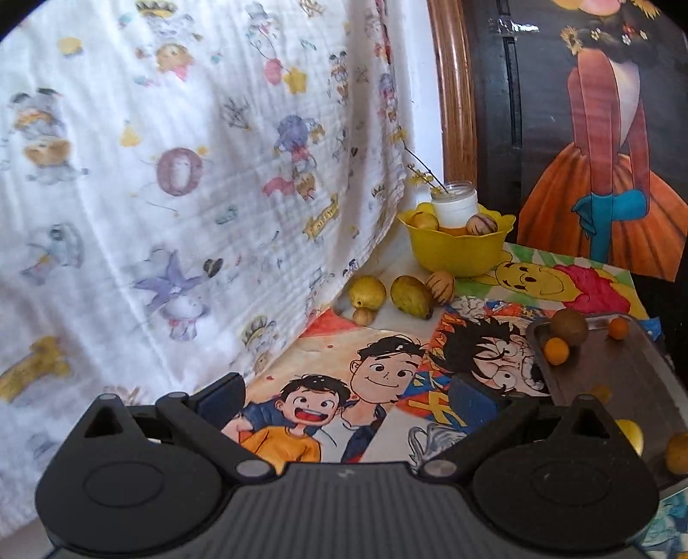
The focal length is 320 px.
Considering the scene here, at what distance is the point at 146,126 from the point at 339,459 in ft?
1.00

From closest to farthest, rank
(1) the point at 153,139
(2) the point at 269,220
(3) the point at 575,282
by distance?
(1) the point at 153,139 < (2) the point at 269,220 < (3) the point at 575,282

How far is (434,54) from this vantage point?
50.9 centimetres

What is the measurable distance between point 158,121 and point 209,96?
46 mm

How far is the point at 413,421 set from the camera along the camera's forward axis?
287 mm

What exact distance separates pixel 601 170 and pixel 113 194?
3.230ft

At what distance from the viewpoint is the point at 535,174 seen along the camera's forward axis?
2.335ft

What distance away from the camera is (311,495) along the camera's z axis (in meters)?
0.05

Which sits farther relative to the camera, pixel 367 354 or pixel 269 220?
pixel 367 354

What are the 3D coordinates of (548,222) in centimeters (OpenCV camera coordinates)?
(56.9, -21.5, 75.4)

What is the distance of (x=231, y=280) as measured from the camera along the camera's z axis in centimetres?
24.1

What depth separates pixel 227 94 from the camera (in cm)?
19.6

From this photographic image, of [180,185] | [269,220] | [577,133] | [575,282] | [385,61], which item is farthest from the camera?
[577,133]

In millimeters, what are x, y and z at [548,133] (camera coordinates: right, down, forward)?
(533, -435, 637)

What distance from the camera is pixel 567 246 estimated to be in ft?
2.47

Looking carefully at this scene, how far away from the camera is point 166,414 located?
0.07m

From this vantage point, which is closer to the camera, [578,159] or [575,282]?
[575,282]

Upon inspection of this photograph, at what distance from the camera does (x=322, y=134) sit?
0.29 m

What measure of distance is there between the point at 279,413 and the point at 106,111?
1.015 feet

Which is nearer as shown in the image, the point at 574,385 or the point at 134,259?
the point at 134,259

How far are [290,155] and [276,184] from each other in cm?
3.3

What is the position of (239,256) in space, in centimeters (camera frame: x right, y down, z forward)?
(-8.5, -3.3, 24.3)

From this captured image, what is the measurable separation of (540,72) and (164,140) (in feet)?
2.90
